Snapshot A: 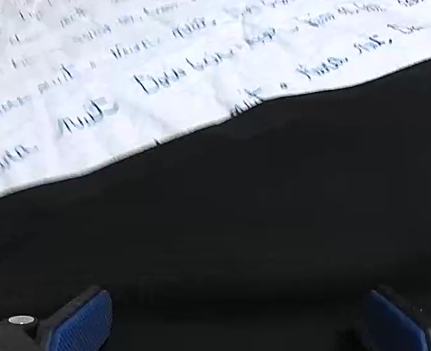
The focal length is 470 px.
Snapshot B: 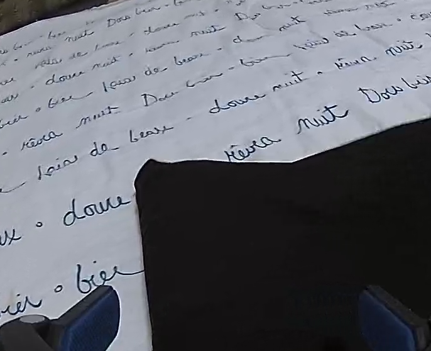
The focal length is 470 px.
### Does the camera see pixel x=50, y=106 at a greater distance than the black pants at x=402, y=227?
Yes

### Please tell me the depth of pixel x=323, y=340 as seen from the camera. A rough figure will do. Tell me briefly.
20 cm.

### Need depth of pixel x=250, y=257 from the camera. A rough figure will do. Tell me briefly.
Close to 25 cm.

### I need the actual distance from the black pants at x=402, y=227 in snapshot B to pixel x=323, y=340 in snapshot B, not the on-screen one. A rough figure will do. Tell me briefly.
Roughly 8 cm in a straight line.

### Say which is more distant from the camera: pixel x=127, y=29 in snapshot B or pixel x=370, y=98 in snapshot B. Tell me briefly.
pixel x=127, y=29 in snapshot B

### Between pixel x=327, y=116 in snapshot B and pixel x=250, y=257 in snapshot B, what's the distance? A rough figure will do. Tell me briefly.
Best guess: 15 cm.

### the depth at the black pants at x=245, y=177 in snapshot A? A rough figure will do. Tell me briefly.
I'd estimate 22 cm.

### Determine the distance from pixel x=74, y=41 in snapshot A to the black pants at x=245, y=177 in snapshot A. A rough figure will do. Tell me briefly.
26 cm or so.

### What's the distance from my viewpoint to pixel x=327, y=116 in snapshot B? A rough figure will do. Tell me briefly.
The depth is 35 cm.

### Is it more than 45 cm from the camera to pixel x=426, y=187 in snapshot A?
No

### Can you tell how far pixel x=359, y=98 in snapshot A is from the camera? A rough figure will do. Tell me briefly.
I'd say 27 cm.

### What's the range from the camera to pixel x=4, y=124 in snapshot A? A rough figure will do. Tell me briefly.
It's about 30 cm away.

